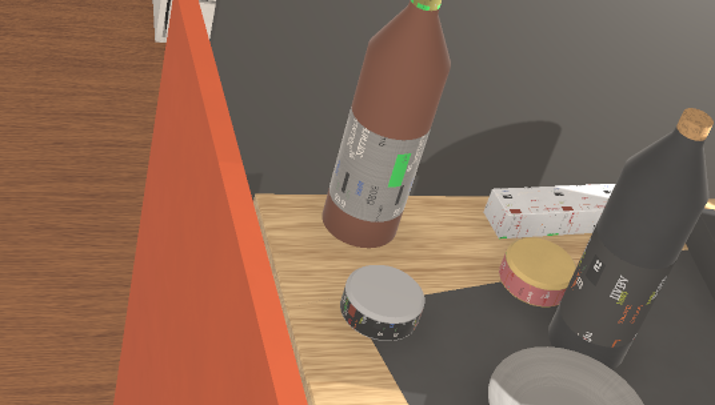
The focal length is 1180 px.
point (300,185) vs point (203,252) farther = point (300,185)
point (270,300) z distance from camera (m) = 0.87
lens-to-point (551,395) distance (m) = 1.21
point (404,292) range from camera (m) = 1.24
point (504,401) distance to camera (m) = 1.18
